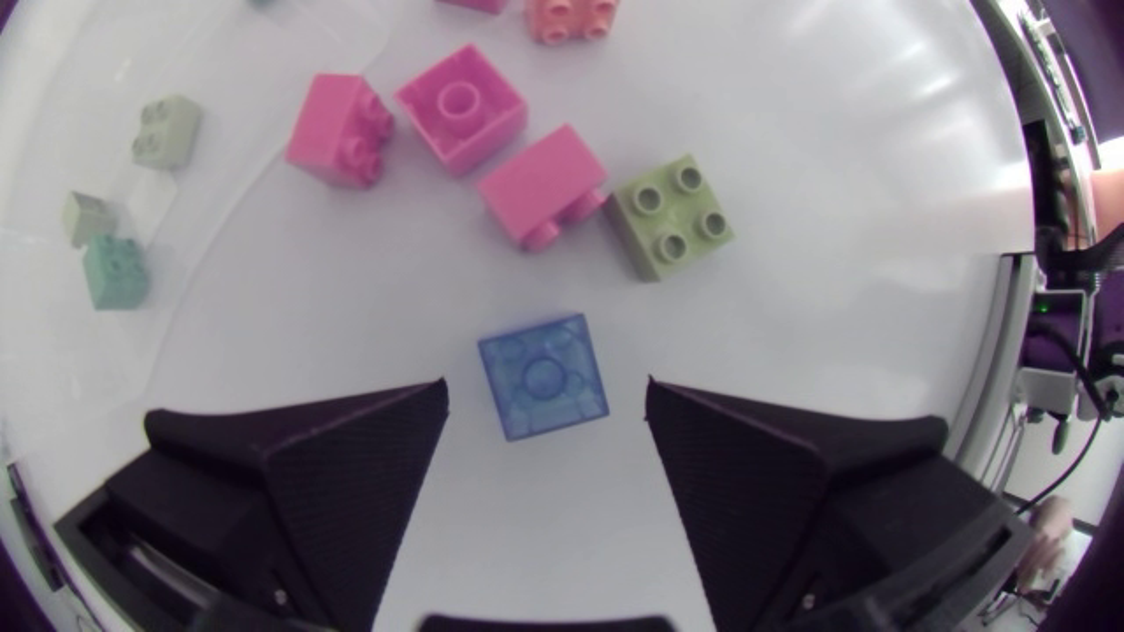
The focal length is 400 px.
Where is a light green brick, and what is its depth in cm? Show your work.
Position in the image: (664, 213)
Endpoints: (644, 176), (691, 261)
Span in pixels = sqrt((691 - 644)**2 + (261 - 176)**2) = 97 px
Actual span ~ 2.9 cm
Depth = focal length * actual span / span in pixels = 400 * 2.9 / 97 = 12.0 cm
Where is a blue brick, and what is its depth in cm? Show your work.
Position in the image: (540, 362)
Endpoints: (492, 392), (596, 364)
Span in pixels = sqrt((596 - 492)**2 + (392 - 364)**2) = 108 px
Actual span ~ 3.1 cm
Depth = focal length * actual span / span in pixels = 400 * 3.1 / 108 = 11.5 cm
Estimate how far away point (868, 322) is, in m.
0.141
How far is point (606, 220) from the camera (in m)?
0.135
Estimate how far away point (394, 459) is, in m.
0.074
